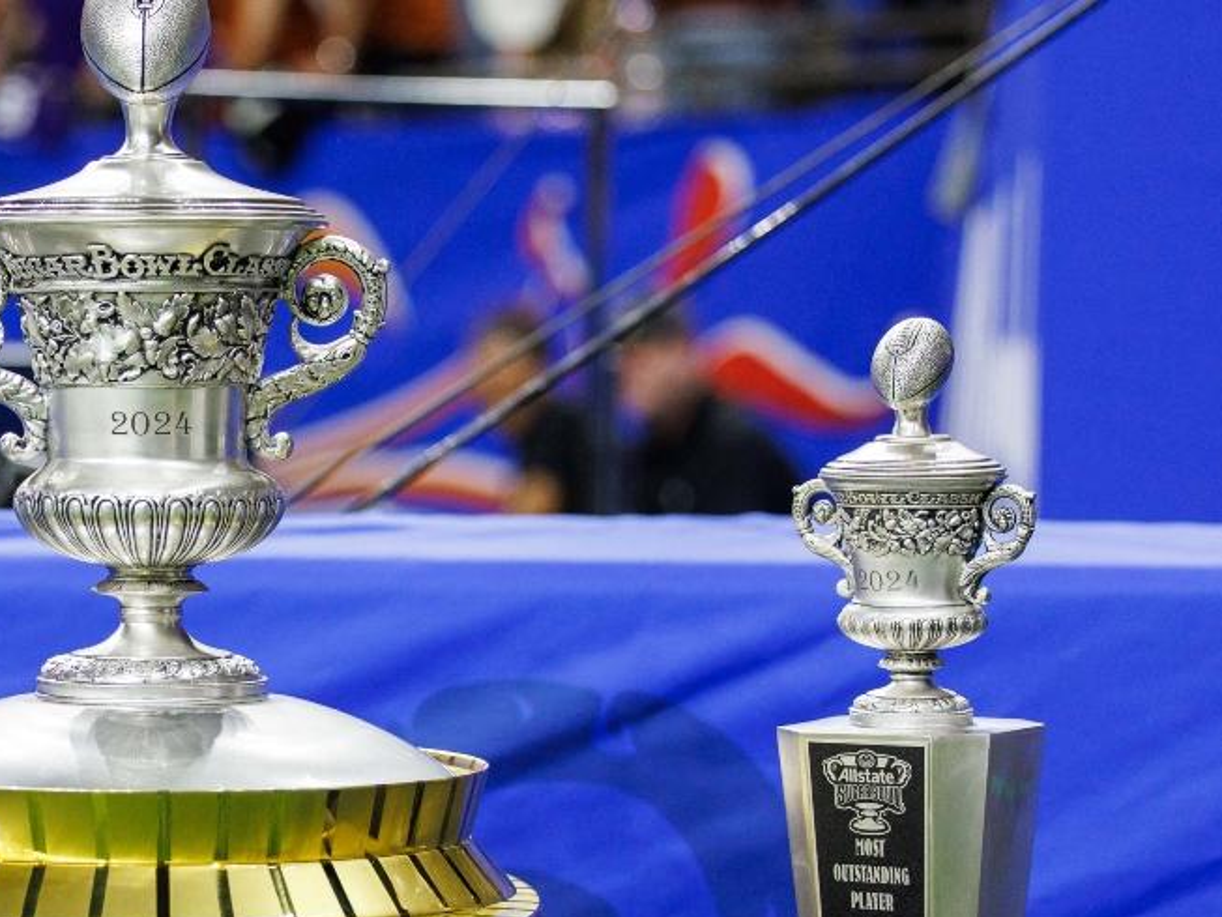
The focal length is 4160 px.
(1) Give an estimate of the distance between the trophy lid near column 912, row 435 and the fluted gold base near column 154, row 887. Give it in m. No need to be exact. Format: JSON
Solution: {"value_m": 0.5}
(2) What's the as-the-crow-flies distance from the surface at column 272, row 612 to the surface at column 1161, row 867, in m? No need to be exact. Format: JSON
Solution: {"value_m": 0.6}
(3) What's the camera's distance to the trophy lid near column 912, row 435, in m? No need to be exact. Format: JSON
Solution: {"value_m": 2.1}
